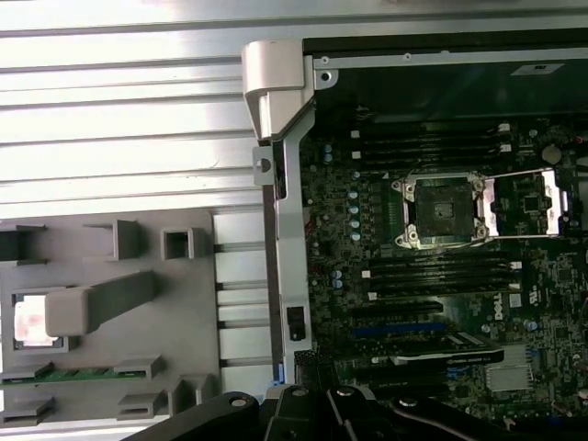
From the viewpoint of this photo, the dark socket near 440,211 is 36.3cm away.
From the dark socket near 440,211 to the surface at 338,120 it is 13.6cm.
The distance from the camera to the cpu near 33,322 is 35.3cm.
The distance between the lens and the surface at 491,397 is 36.1cm.
